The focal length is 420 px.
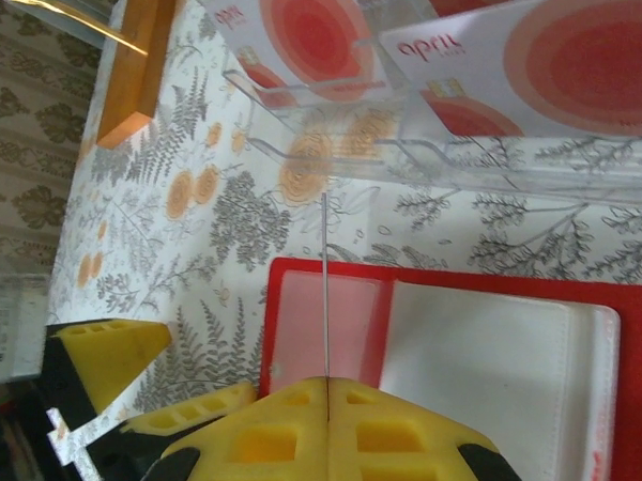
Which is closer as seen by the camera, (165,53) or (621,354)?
(621,354)

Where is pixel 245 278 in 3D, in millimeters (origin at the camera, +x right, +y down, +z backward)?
(-44, 22, -242)

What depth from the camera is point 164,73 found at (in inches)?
16.50

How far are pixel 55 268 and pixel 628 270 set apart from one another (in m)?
0.632

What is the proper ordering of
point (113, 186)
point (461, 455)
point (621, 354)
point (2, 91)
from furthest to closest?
point (2, 91) > point (113, 186) > point (621, 354) > point (461, 455)

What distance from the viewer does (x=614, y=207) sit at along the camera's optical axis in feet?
0.390

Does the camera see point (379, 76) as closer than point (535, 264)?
No

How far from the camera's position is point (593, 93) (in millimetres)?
111

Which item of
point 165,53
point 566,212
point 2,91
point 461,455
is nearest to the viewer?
point 461,455

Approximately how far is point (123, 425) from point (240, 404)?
0.048m

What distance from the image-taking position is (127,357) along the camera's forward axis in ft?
0.849

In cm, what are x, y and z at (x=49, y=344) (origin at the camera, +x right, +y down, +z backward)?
(-14.9, 5.7, -22.7)

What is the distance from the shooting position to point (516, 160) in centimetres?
14.3

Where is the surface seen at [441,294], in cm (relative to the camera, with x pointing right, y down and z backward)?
(4.4, 2.0, -15.1)

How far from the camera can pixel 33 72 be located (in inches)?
25.56

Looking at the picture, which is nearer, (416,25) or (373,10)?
(416,25)

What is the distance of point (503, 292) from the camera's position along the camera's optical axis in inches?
5.29

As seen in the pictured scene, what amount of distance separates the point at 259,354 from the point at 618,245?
16.5 centimetres

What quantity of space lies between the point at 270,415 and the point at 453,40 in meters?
0.105

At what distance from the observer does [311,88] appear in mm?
179

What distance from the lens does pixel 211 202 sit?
11.42 inches

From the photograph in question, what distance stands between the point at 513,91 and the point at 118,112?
428mm

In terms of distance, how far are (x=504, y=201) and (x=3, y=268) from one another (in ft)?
0.608
